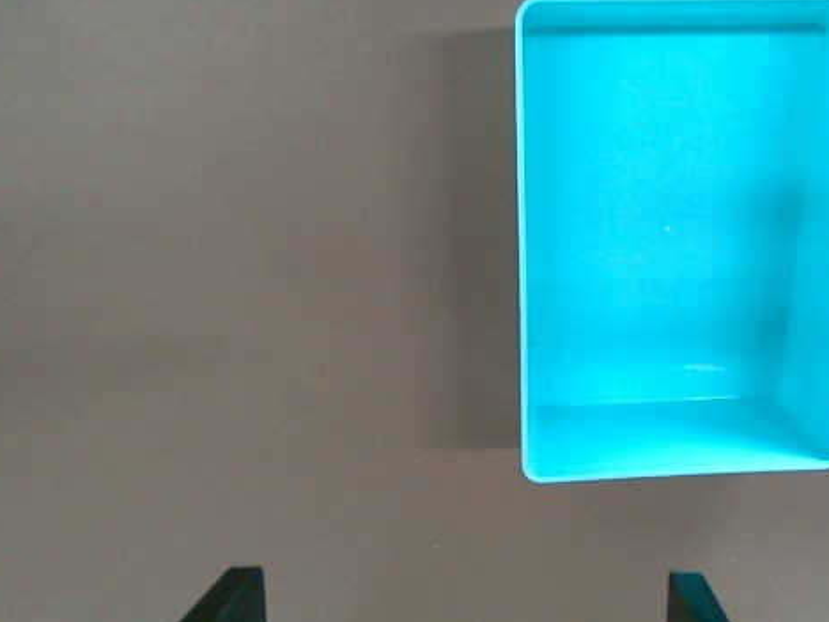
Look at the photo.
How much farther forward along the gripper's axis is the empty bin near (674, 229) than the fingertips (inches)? about 15.4 in
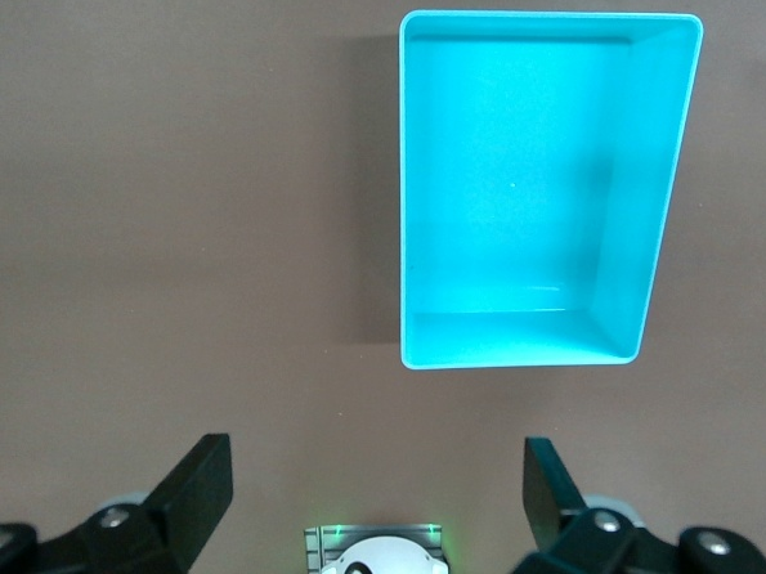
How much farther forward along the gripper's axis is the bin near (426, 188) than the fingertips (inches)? about 15.1 in
